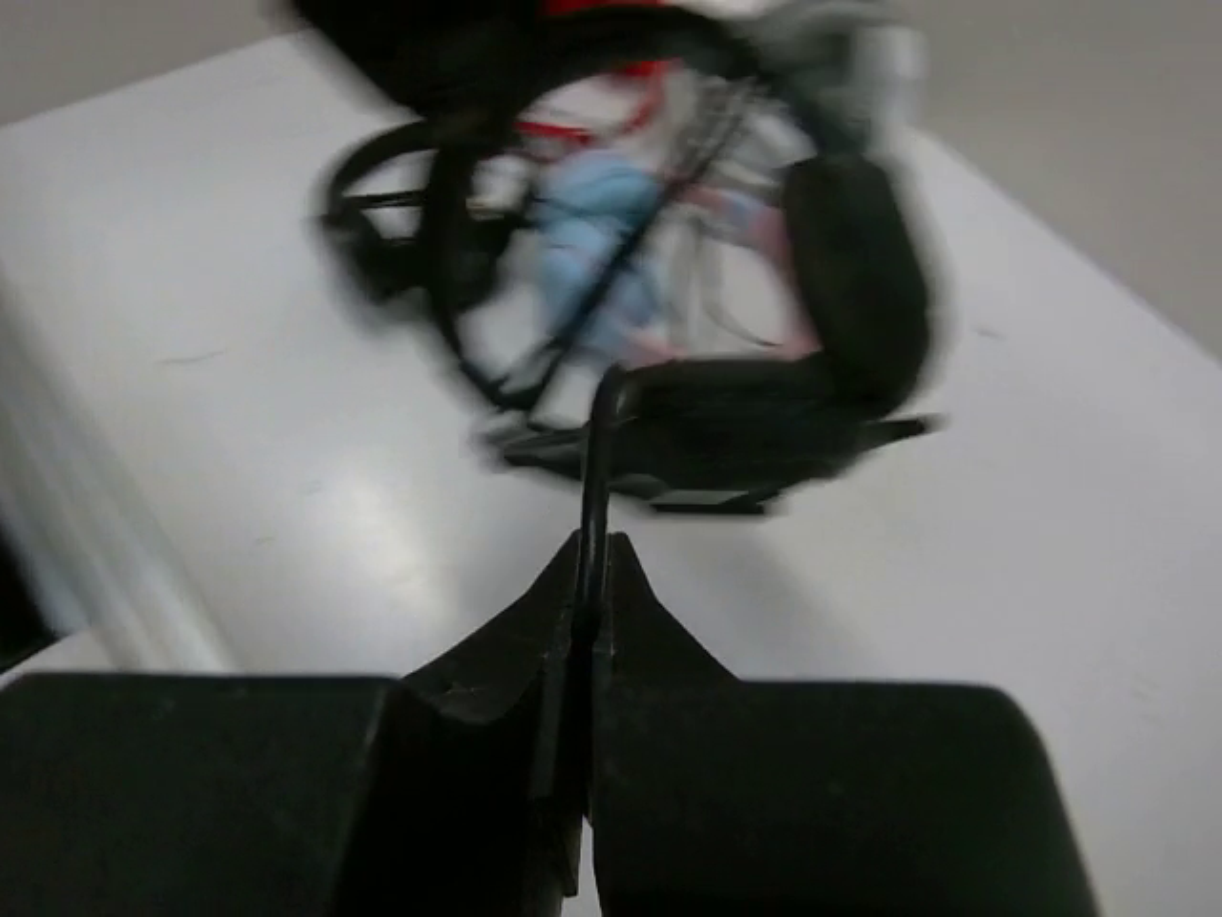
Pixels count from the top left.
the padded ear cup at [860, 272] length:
83 mm
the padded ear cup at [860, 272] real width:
39 mm
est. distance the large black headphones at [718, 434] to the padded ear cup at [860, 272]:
68 mm
